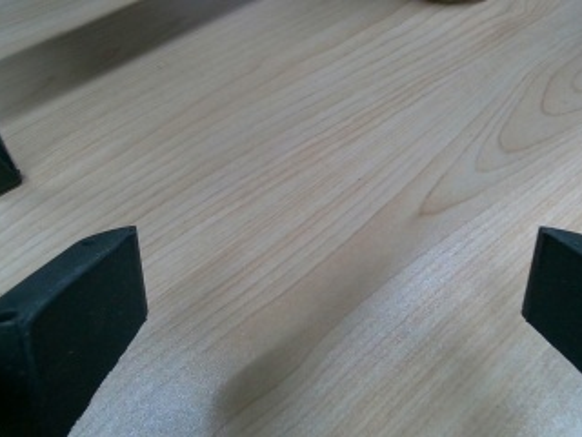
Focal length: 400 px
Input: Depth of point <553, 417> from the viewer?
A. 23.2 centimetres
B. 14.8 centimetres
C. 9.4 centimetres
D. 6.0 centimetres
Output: C
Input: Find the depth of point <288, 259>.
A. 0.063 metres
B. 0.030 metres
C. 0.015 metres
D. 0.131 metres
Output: D
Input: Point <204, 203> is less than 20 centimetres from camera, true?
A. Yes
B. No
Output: A
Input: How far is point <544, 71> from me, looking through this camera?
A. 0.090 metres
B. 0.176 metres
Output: B
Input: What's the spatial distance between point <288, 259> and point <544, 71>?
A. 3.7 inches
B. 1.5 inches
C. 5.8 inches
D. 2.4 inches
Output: C
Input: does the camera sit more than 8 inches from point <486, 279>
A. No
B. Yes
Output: A
